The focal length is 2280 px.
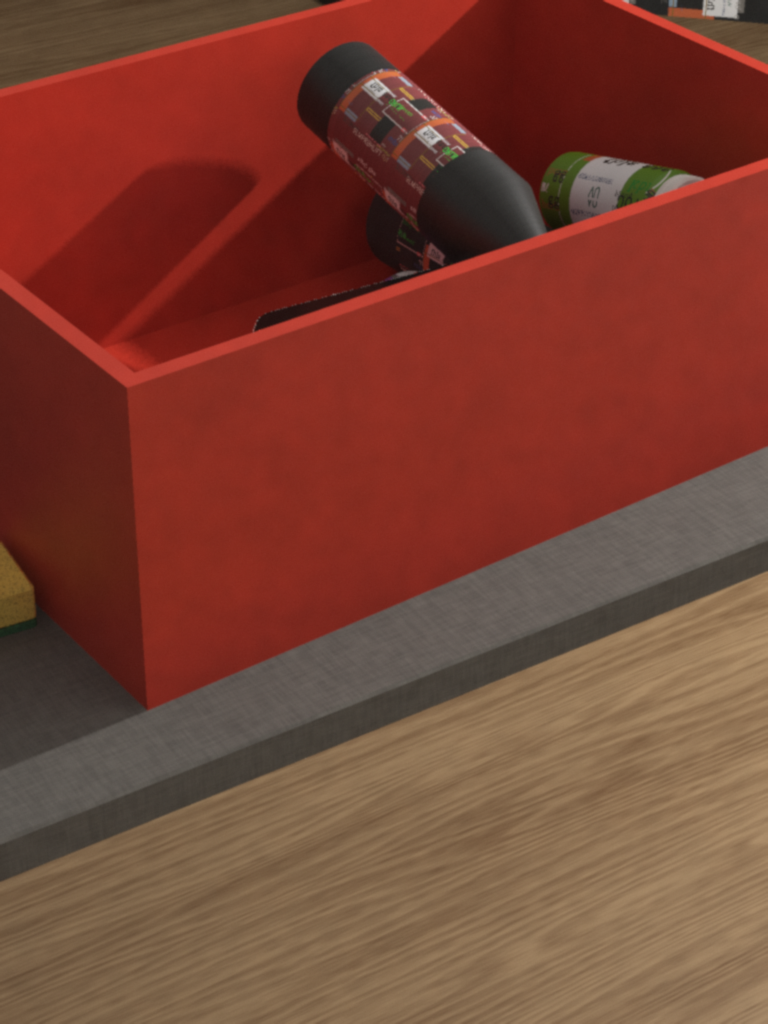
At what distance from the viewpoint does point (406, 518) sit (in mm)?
1408

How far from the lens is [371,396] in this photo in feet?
4.402

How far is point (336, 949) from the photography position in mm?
2325

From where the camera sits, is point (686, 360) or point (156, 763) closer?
point (156, 763)

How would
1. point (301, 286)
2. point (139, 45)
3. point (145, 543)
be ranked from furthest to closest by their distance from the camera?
point (139, 45), point (301, 286), point (145, 543)

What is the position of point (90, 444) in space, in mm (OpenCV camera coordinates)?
(-166, -38, 1290)

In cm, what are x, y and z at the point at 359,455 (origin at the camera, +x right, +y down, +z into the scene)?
(-1.5, -3.4, 135.8)

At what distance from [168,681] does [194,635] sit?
3.2 centimetres

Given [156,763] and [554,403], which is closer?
[156,763]

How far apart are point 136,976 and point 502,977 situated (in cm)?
36.7

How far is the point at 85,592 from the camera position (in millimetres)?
1366

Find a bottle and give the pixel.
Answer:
[416,154]

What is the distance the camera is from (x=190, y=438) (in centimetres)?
127.1

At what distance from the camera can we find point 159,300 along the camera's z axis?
171.7cm

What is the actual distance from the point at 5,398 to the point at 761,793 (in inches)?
54.52

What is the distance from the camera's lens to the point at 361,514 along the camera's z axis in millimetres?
1382

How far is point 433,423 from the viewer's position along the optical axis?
1.384 meters

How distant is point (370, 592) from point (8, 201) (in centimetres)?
40.9
